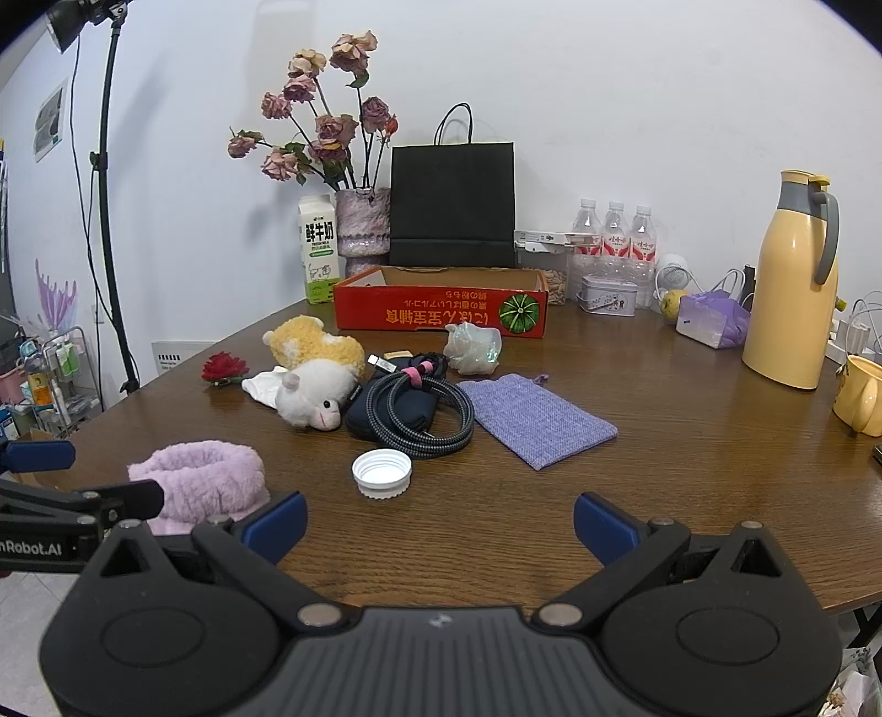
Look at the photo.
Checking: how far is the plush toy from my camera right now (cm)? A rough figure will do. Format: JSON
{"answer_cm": 35}
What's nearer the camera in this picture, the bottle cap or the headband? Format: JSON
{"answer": "headband"}
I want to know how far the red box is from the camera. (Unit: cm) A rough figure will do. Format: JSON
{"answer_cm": 59}
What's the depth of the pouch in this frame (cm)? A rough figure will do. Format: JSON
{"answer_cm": 36}
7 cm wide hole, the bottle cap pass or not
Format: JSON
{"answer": true}
